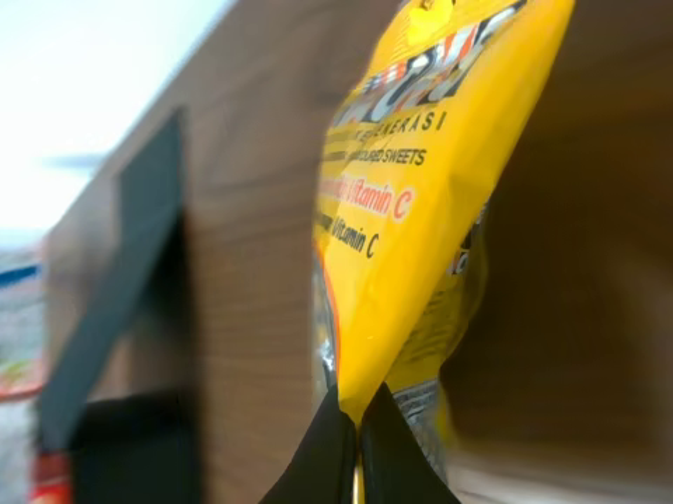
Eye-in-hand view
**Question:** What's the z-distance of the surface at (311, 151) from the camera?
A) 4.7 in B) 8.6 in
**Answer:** B

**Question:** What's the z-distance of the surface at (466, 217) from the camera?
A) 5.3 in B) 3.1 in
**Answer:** B

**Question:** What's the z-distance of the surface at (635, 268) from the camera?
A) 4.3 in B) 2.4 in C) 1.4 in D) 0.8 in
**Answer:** A

